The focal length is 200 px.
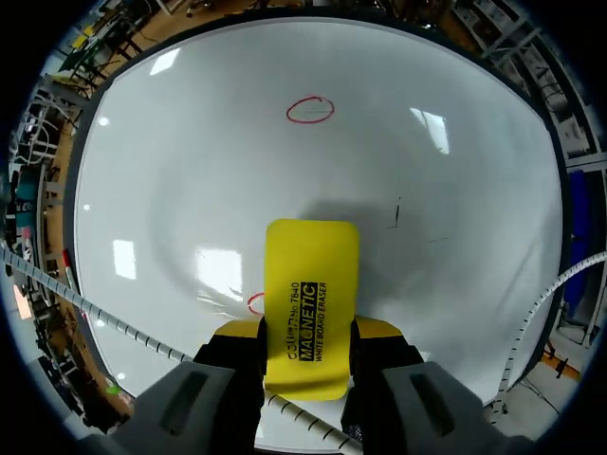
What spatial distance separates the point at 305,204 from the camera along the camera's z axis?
0.466 feet

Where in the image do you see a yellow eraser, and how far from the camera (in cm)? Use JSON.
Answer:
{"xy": [312, 270], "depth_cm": 9.0}

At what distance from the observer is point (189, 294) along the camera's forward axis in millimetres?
147

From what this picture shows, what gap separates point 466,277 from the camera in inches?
5.56

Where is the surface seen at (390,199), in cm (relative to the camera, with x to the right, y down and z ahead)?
(6.2, -2.4, 14.1)

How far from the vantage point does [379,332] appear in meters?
0.079

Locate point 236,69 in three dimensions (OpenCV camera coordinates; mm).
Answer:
(-70, -159, 139)

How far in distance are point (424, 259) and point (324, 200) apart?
9.4cm

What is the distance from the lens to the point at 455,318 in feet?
0.469

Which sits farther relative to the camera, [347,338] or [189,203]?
[189,203]

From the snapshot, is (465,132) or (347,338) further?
(465,132)

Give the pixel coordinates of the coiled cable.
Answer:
[124, 327]

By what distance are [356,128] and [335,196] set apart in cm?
5.9

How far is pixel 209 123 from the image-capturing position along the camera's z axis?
0.463ft

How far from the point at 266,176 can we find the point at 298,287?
3.49 inches

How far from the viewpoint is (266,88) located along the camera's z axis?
0.456ft

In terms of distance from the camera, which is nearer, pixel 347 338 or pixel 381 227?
pixel 347 338

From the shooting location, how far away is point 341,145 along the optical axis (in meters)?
0.140

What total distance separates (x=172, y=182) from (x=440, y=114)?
0.257 meters
